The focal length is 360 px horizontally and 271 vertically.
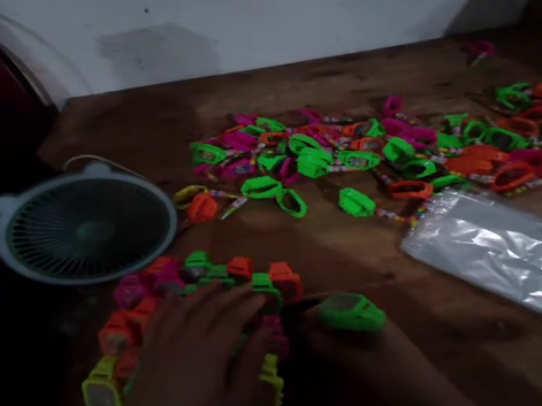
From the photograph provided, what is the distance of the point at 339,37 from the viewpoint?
31.26 inches

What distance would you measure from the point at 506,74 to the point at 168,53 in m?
0.711

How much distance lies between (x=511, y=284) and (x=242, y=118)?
1.682 feet

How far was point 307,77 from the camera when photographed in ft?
2.530

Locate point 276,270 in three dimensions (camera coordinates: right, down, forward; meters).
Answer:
(0.005, 0.080, 0.339)

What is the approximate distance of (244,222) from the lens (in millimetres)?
512

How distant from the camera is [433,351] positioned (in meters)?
0.384

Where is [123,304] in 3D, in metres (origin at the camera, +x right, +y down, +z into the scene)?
(-0.142, 0.127, 0.363)

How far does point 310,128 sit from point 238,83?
0.337 meters

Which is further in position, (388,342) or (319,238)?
(319,238)

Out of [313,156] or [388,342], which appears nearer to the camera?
[388,342]

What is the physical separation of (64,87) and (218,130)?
1.583 ft

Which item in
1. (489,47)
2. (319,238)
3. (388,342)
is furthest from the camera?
(489,47)

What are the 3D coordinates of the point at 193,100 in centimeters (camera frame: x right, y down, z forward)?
(-17.3, -30.5, 78.0)

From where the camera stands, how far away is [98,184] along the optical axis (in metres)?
0.404

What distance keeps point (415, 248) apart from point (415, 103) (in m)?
0.393

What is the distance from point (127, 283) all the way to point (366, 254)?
0.270 metres

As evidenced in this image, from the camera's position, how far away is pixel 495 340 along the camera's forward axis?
14.85 inches

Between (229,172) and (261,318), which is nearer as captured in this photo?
(261,318)

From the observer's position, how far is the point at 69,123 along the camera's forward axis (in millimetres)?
776

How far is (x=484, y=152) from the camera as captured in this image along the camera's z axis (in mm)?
503

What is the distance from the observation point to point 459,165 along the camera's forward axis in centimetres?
49.5

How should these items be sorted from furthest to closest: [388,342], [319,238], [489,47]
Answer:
1. [489,47]
2. [319,238]
3. [388,342]
